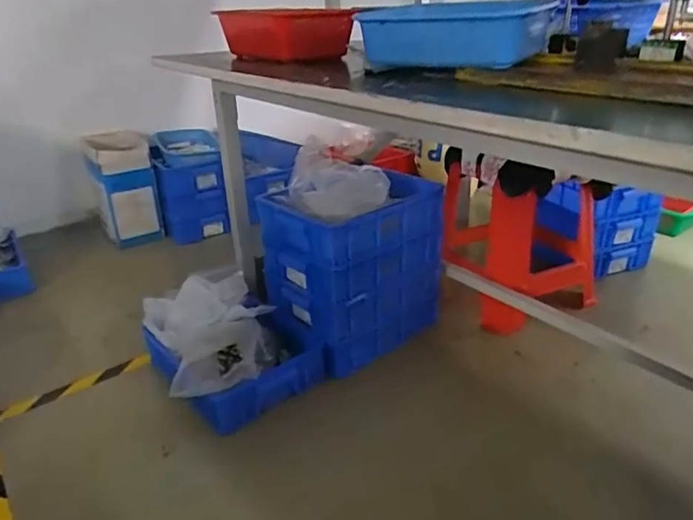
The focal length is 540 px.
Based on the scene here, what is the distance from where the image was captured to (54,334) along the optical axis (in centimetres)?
167.4

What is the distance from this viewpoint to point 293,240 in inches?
51.72

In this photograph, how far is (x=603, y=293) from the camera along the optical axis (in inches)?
67.68

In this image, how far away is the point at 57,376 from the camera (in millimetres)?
1591

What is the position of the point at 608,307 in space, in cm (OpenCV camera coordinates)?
(82.6, 14.8, 168.1)

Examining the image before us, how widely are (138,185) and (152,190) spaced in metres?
0.06

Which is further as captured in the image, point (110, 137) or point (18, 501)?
point (110, 137)

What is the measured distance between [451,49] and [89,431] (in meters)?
1.24

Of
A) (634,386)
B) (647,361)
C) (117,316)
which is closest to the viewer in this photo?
(647,361)

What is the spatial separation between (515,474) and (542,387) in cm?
25.1

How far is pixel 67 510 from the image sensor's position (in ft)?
4.32

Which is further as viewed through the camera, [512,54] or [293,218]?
[293,218]

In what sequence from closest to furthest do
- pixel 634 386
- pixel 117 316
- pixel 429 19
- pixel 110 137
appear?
pixel 429 19 → pixel 634 386 → pixel 117 316 → pixel 110 137

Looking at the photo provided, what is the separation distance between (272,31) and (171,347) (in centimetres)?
79.0

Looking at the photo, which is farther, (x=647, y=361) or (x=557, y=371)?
(x=557, y=371)

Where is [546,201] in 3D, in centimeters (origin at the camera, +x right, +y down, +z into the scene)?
(65.6, -19.3, 175.7)

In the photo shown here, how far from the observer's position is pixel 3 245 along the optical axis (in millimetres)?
2105

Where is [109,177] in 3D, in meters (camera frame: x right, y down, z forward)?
(-0.962, -0.334, 2.193)

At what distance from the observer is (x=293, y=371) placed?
51.73 inches

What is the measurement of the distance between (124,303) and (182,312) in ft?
1.29

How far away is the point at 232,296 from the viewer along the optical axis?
155.6cm

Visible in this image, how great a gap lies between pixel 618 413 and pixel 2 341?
1.80 metres

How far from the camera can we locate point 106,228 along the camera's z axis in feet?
7.75
